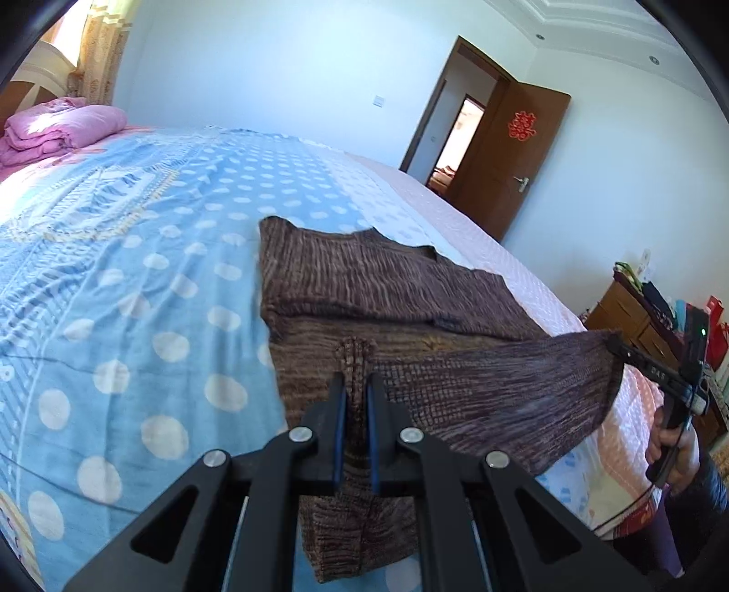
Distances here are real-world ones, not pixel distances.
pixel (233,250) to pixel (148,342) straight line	16 cm.
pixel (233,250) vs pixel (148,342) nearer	Pixel (148,342).
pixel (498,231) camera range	224 cm.
